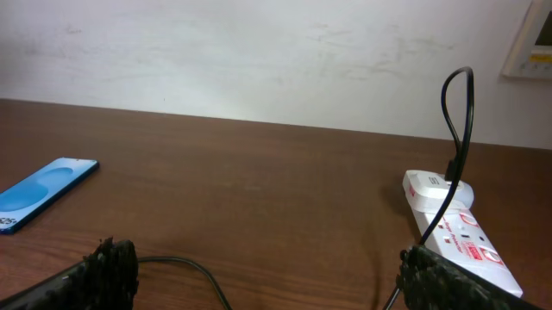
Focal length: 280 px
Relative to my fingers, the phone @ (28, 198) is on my left.
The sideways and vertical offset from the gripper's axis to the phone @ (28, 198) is 325 mm left and 134 mm down.
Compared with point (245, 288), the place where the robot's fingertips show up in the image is higher.
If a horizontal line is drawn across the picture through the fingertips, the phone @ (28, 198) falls above it.
